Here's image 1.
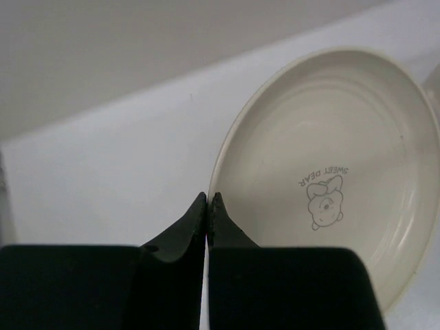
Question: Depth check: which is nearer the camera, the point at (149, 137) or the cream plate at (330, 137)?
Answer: cream plate at (330, 137)

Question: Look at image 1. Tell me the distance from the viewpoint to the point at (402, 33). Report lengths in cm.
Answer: 45.3

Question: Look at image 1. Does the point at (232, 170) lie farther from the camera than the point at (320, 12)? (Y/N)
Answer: N

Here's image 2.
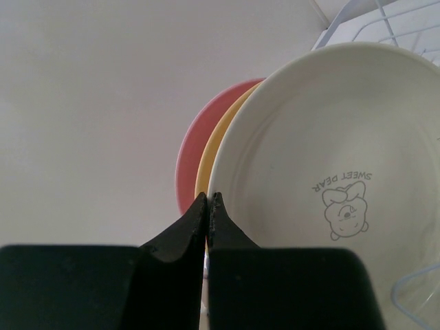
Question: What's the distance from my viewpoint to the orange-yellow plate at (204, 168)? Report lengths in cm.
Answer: 19.6

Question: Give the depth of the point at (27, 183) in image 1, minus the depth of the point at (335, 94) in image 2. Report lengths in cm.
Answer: 22.1

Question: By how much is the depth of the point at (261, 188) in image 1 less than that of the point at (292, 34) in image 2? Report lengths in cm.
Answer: 41.4

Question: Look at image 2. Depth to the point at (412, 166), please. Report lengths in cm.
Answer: 17.0

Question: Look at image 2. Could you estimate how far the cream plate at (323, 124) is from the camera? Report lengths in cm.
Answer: 16.3

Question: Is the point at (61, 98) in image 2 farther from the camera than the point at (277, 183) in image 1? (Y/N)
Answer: Y

